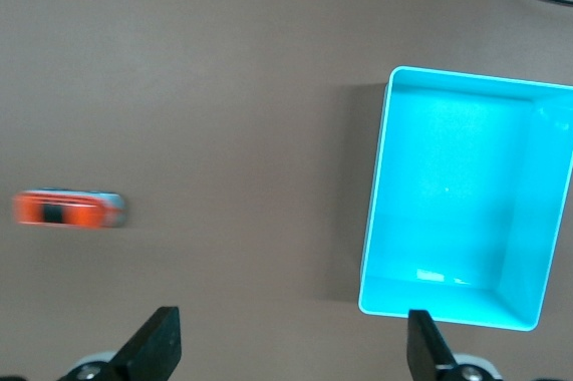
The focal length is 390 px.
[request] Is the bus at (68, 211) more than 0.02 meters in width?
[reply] yes
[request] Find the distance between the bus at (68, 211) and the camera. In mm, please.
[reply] 549 millimeters
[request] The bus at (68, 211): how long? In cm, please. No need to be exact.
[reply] 18 centimeters
